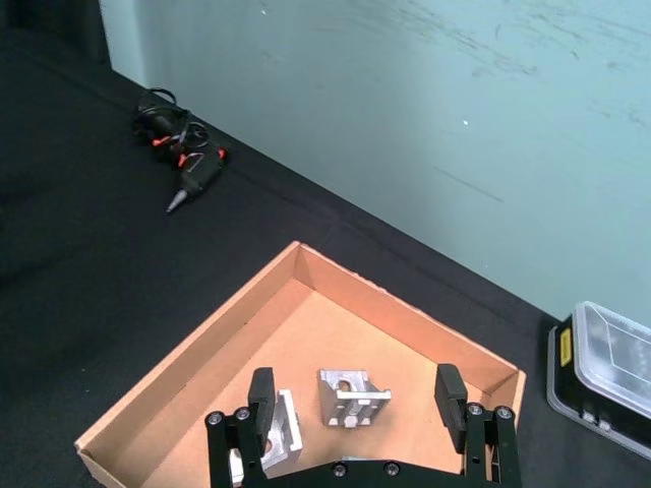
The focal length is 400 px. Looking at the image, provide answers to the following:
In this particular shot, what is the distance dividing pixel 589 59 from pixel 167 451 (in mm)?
607

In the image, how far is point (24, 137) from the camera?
0.41 m

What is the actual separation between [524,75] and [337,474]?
588mm

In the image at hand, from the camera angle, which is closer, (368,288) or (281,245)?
(368,288)

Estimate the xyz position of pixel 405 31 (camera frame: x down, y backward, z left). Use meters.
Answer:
(-0.319, -0.593, -0.120)

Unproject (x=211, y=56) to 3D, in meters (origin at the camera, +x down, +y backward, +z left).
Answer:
(-0.387, -0.816, 0.233)

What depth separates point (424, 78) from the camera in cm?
61.0

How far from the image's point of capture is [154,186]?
0.40m

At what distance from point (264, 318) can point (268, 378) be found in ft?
0.54

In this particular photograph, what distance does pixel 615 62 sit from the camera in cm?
48.0

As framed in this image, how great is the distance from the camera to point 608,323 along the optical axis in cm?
33.0

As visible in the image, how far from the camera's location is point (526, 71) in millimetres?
534

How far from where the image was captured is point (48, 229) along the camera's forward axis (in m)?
0.33

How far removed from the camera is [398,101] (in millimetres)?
650

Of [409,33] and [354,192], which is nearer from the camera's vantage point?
[409,33]

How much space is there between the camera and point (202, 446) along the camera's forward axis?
0.24 metres

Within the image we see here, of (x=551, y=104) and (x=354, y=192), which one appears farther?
(x=354, y=192)

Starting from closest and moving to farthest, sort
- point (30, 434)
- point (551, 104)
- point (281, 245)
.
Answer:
point (30, 434) → point (281, 245) → point (551, 104)

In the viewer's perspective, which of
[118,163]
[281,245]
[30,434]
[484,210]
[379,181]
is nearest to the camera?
[30,434]

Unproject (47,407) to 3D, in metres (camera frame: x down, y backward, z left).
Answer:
(0.097, -0.236, 0.165)

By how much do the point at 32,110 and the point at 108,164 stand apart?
0.13 metres

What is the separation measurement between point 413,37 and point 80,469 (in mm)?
629

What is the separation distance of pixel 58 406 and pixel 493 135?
0.60 m
